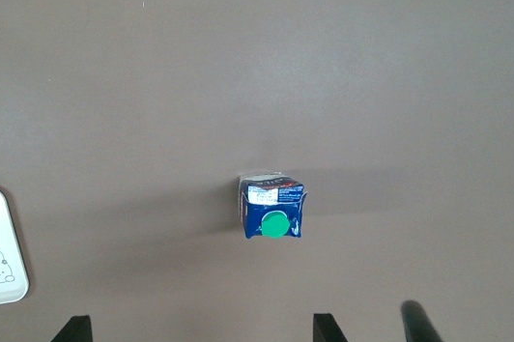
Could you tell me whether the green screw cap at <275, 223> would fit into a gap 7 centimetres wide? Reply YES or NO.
YES
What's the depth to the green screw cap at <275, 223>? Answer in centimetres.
Close to 44.3 centimetres.
